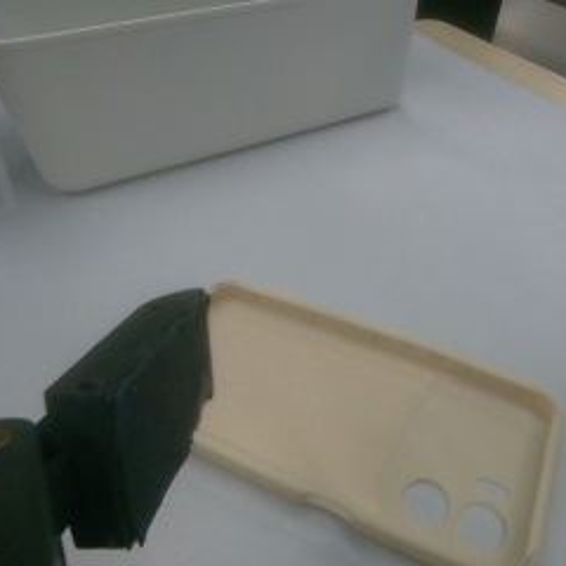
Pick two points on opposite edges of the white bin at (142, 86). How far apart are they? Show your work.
True size: about 25.5 cm
Edge pixels: (1, 95), (397, 95)
Size in the image = 397 - 1 = 396 px
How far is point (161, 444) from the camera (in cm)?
7.6
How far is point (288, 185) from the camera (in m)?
0.329
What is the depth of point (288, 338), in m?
0.239
